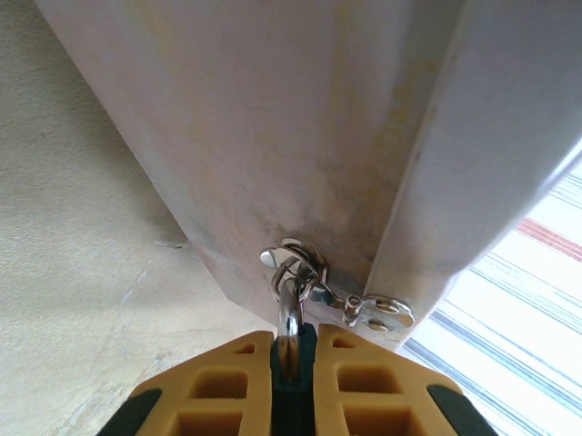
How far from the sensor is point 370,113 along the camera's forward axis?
0.155 feet

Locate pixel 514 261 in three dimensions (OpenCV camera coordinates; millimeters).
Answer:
(415, 79, 647)

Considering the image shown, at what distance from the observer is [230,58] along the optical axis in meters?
0.052

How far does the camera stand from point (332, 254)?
0.263 ft

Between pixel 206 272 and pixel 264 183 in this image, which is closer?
pixel 264 183

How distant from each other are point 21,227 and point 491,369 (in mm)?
731

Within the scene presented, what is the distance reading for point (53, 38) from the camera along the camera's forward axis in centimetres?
9.2

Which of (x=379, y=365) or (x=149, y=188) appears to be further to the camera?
(x=149, y=188)

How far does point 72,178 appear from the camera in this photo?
0.117m

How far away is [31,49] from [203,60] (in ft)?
0.214

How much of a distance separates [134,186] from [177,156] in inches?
2.60

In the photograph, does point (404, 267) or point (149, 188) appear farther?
point (149, 188)

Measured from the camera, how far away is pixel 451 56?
0.037 metres

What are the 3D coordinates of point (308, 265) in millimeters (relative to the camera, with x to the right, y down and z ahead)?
(5, 11, 84)

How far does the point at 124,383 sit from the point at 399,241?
212 millimetres

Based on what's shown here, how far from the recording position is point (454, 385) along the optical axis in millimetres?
63

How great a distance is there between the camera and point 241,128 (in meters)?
0.063

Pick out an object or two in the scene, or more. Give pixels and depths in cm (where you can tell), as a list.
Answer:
- key ring (296, 265)
- padlock (306, 364): 7.5 cm
